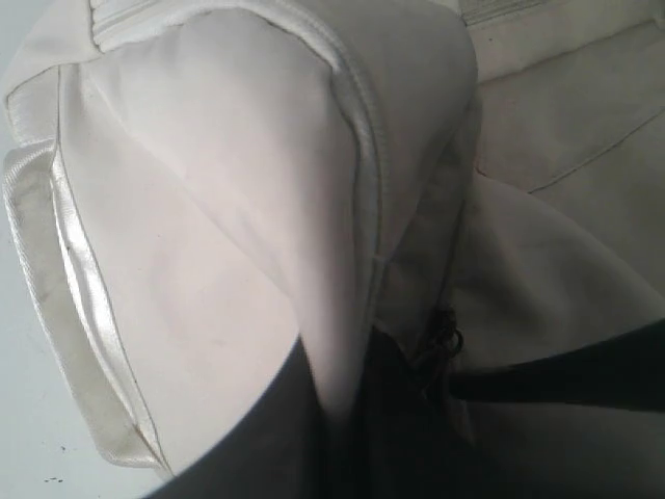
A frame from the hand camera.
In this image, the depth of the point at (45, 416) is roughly 25.4 cm.
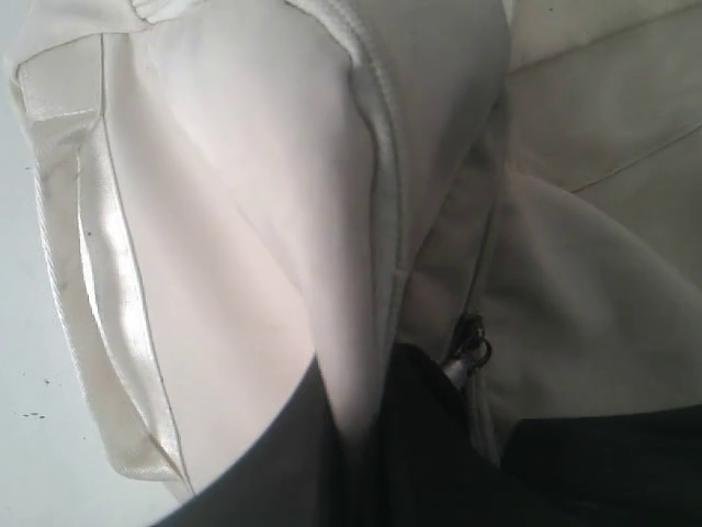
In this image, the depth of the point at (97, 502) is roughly 23.5 cm.
